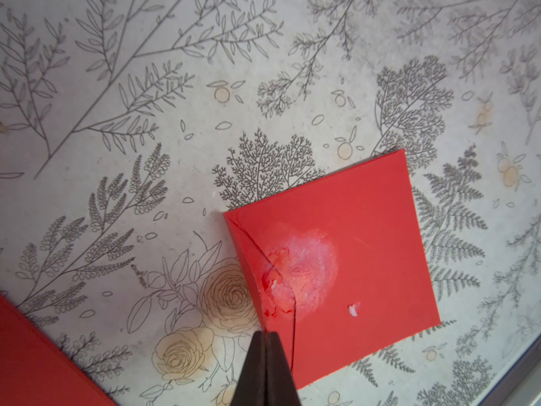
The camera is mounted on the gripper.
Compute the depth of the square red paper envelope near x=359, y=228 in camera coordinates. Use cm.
13.0

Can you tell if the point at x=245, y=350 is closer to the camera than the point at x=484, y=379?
Yes

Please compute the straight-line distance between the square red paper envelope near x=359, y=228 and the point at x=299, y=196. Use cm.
4.0

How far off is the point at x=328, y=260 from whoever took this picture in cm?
12.8

